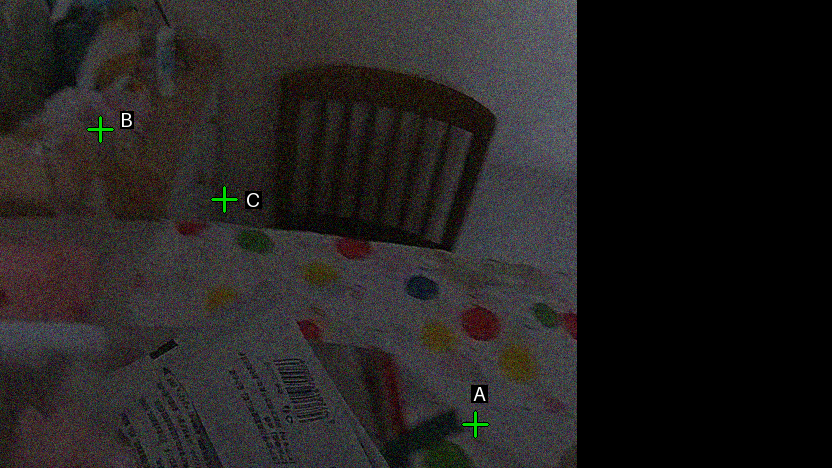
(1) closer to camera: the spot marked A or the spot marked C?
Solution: The spot marked A.
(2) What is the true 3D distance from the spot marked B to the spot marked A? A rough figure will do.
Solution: Approximately 0.52 metres.
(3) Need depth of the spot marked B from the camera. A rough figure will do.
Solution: Approximately 0.67 metres.
